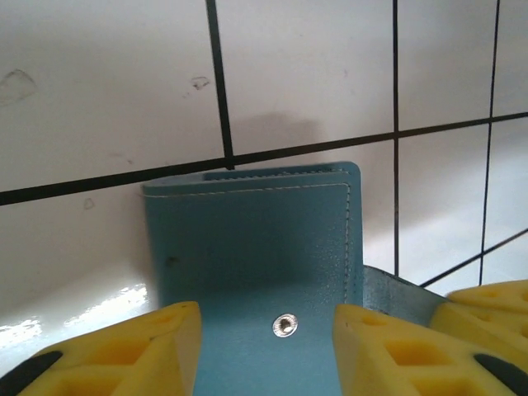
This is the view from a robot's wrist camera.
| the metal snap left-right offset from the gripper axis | right 0.7 centimeters |
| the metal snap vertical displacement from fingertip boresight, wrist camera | down 2.4 centimeters |
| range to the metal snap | 12.1 centimeters |
